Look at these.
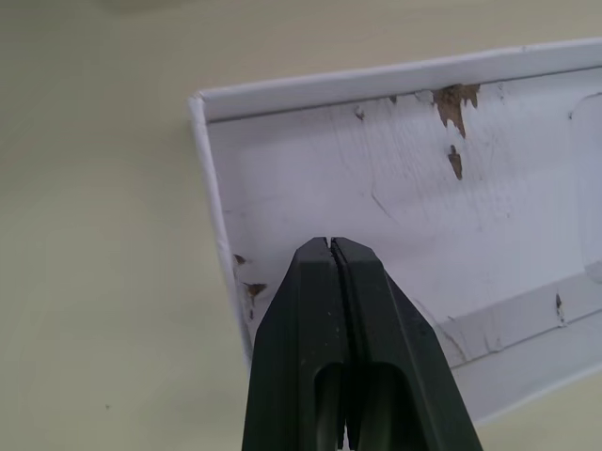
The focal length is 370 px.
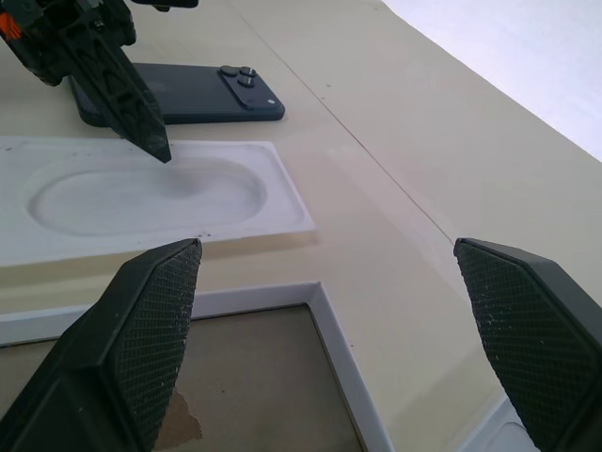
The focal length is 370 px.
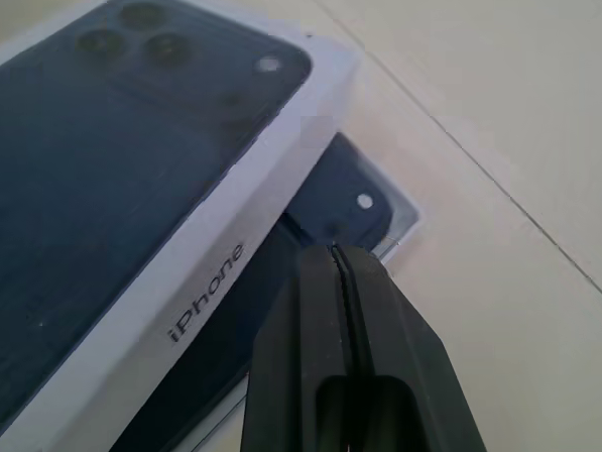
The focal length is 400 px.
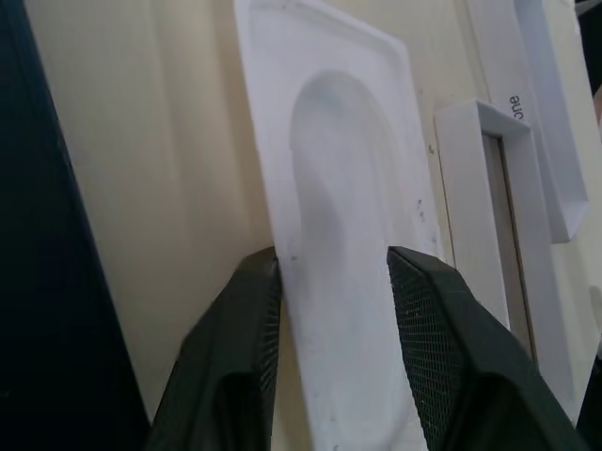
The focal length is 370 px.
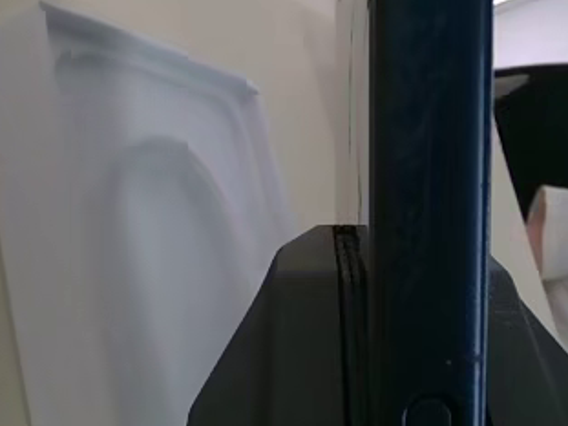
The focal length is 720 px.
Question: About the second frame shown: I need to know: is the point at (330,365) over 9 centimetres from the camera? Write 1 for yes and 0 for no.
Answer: 1

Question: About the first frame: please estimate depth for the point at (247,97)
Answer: about 8.7 centimetres

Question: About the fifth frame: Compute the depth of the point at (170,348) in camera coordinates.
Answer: about 18.1 centimetres

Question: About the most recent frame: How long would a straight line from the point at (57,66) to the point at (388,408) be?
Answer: about 13.9 centimetres

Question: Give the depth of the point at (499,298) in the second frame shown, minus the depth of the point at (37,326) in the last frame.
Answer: -6.6 centimetres

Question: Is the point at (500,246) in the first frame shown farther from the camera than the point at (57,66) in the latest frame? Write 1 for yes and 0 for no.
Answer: 0

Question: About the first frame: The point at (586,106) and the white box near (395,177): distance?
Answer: about 8.1 centimetres

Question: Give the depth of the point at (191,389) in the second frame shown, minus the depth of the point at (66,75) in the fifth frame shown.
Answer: -2.3 centimetres

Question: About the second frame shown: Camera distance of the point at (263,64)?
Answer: about 40.0 centimetres

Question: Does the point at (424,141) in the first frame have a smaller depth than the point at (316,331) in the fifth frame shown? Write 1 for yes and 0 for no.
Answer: 0

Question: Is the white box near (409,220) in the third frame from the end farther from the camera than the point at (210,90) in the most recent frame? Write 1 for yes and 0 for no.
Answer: 0

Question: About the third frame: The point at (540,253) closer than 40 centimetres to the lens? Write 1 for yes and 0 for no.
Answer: 1

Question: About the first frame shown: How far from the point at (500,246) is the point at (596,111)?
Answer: about 6.1 centimetres

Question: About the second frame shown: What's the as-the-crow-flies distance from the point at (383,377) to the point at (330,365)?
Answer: about 3.0 centimetres

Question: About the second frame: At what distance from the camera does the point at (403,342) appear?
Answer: about 20.2 centimetres

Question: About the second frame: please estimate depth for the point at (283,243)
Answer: about 22.5 centimetres

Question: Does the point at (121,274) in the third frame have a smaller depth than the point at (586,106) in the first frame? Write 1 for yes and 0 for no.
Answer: 1

